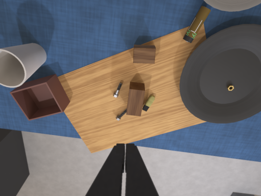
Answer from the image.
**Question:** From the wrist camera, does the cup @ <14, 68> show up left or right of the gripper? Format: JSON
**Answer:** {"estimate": "left"}

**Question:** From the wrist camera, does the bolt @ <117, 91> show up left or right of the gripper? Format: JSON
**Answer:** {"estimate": "left"}

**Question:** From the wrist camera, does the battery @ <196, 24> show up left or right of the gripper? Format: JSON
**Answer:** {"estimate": "right"}

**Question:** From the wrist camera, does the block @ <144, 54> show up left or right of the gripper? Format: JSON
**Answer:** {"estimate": "right"}

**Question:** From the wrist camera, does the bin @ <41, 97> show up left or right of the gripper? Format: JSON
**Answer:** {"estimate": "left"}

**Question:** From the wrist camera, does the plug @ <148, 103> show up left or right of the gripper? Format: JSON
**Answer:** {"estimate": "right"}

